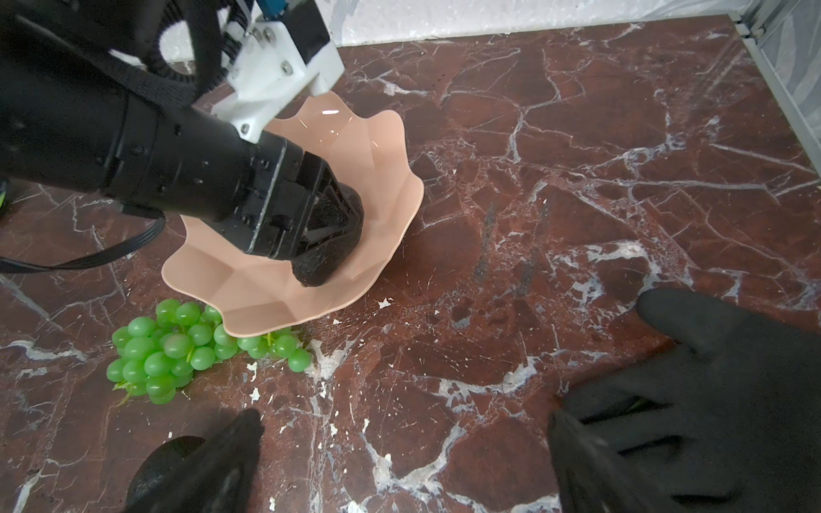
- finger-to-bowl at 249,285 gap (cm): 23.6
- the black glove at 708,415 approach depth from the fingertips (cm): 6.6
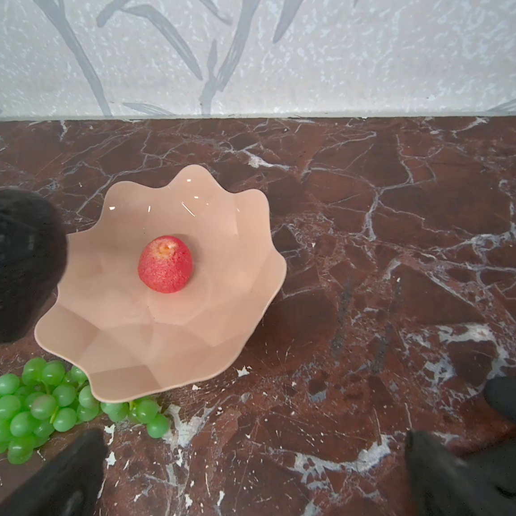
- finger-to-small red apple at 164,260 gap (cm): 25.0
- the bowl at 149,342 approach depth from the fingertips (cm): 19.3
